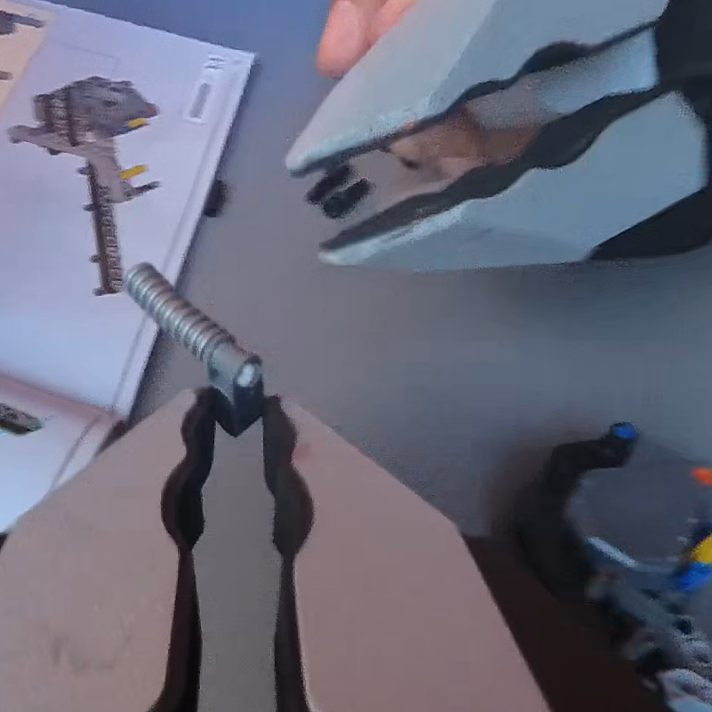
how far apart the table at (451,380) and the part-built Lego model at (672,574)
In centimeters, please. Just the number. 9.3
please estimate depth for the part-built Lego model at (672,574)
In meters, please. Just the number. 0.194
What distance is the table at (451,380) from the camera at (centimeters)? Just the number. 25.6
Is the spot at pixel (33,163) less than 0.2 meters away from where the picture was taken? No
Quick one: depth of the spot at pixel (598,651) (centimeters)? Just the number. 8.0
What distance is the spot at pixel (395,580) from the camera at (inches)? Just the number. 3.4
